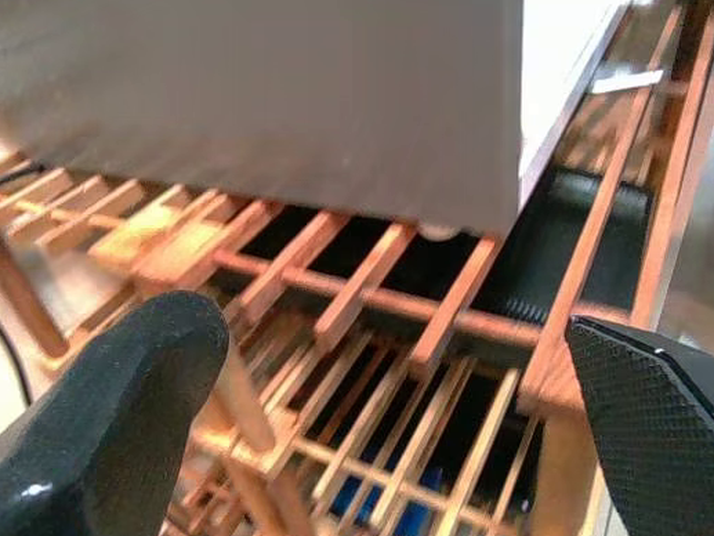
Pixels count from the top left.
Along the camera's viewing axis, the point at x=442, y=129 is 25 cm out.
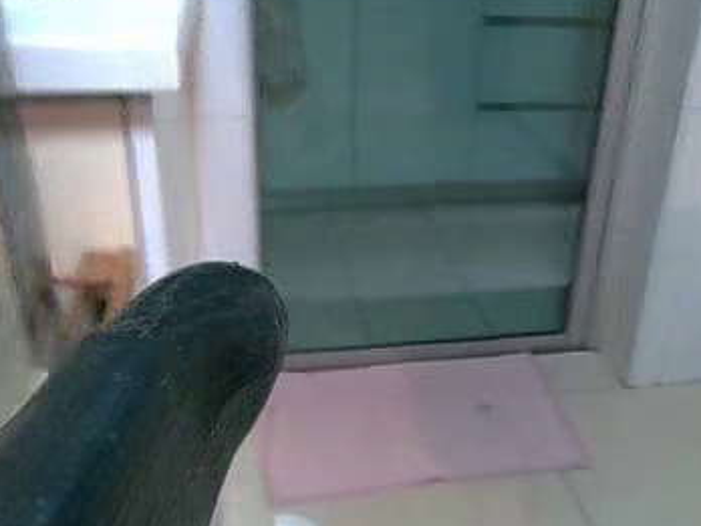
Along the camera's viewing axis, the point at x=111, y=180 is 63 cm out.
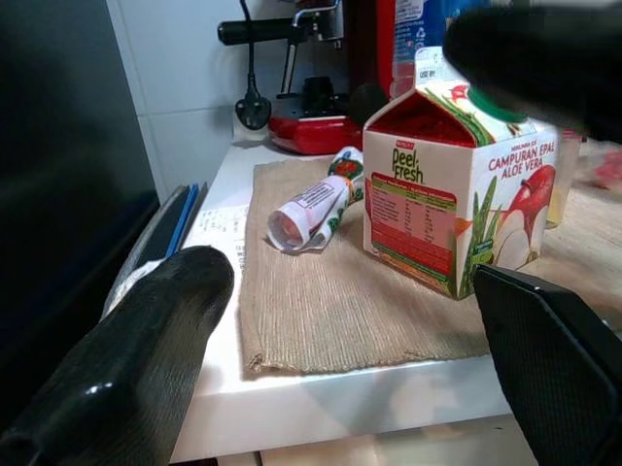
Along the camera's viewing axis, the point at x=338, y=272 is 21 cm out.
